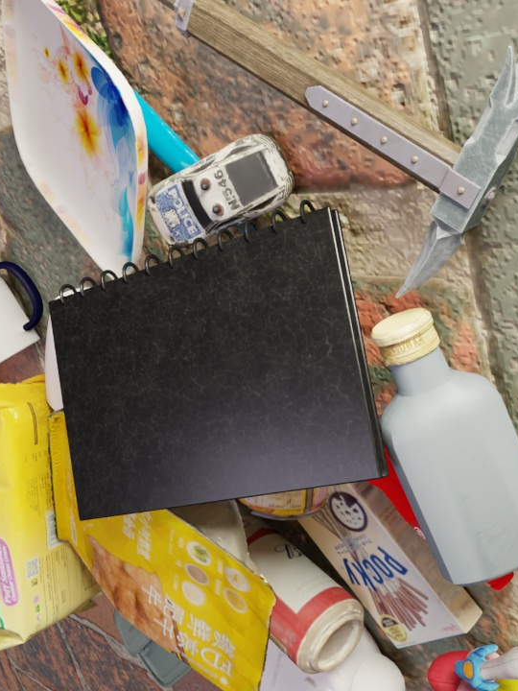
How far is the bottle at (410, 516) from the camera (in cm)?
57.5
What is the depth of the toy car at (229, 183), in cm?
56.8
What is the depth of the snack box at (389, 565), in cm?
64.7
